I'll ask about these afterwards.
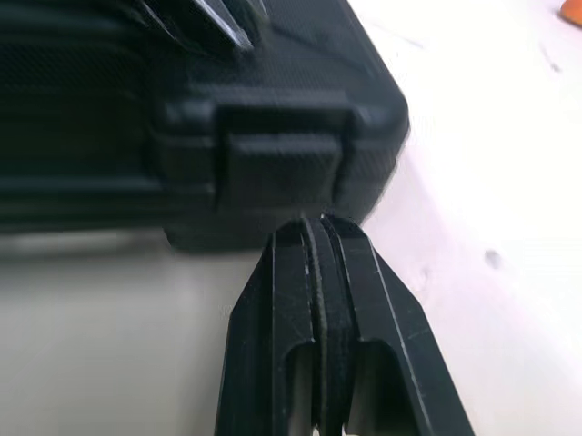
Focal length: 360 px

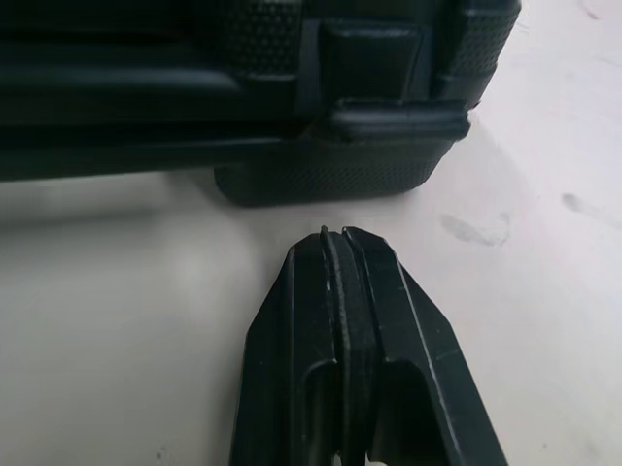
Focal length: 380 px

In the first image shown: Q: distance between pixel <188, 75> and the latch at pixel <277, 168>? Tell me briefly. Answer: ~2.9 centimeters
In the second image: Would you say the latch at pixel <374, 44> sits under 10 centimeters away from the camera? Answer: yes
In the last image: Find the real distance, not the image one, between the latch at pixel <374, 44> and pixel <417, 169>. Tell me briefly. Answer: ~4.4 centimeters
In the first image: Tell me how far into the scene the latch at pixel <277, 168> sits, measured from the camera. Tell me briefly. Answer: 8.6 centimeters, roughly.
